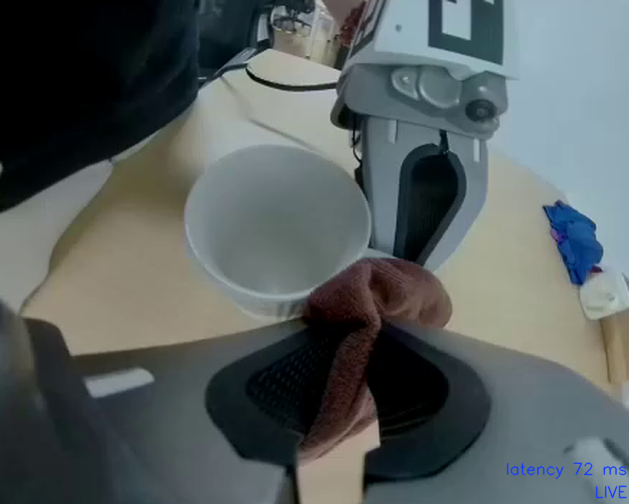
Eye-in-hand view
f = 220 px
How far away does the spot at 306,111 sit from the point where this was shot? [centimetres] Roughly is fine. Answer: It's roughly 29 cm from the lens.
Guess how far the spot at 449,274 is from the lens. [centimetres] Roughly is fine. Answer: 23 cm or so.
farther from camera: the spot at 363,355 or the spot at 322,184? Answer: I'd go with the spot at 322,184.
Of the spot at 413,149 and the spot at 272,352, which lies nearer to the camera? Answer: The spot at 272,352 is closer.
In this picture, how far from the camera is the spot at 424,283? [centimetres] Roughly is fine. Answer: Roughly 13 cm from the viewpoint.
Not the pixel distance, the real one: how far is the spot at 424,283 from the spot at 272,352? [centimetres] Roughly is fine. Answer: Straight line: 10 cm.
